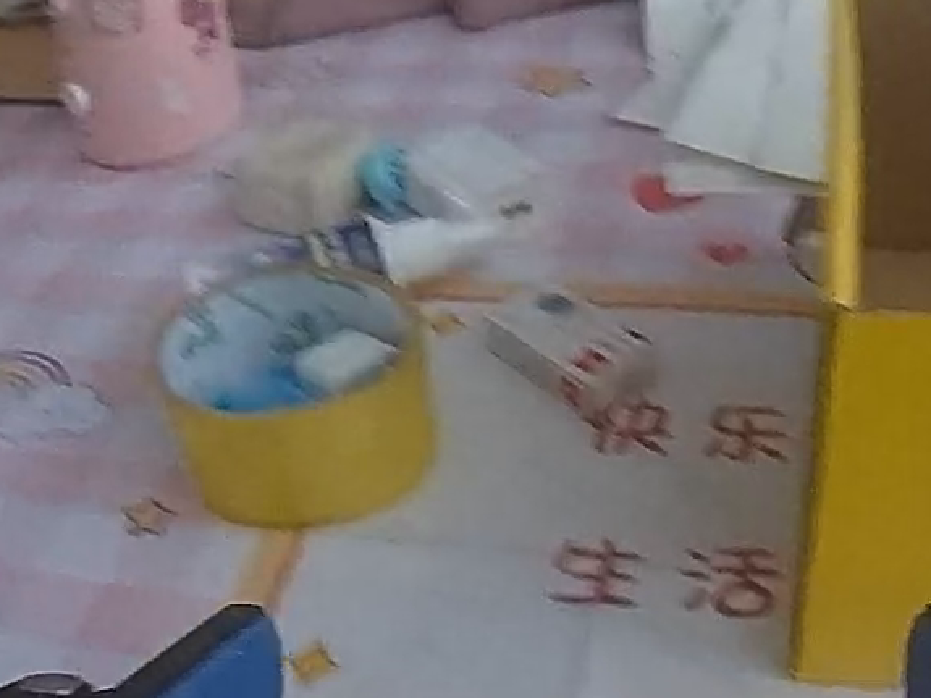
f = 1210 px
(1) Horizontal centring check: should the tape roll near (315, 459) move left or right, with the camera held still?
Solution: Right
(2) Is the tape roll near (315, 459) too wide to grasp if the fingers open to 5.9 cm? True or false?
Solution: True
